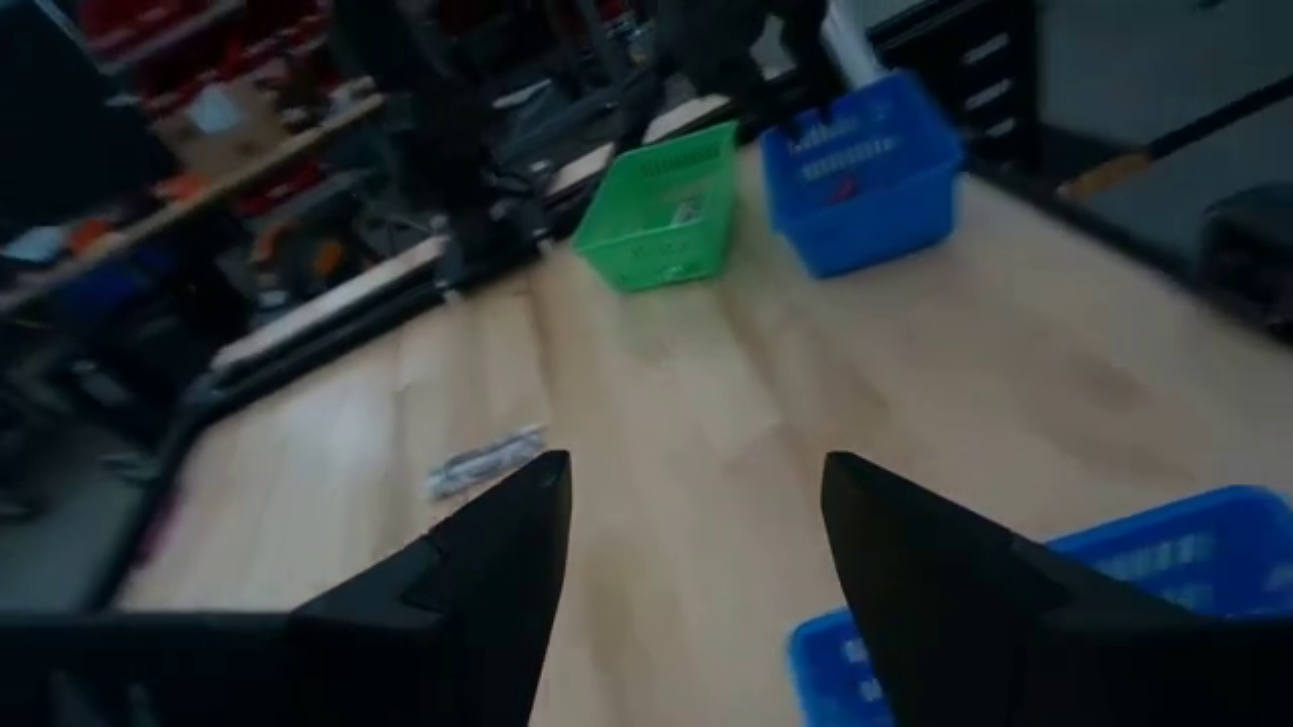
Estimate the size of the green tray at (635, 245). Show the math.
True size ≈ 12.2 cm
Edges: (581, 227), (733, 196)
Size in the image = √((733 − 581)² + (227 − 196)²) = 155 px
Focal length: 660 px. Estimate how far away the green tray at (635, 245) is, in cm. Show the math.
Depth = focal length × true size / size in the image = 660 × 12.2 / 155 = 51.9 cm
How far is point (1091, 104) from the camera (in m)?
1.840
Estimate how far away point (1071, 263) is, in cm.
36.2
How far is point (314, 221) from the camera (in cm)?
221.4
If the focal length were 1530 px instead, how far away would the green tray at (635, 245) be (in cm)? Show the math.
Depth = focal length × true size / size in the image = 1530 × 12.2 / 155 = 120.4 cm
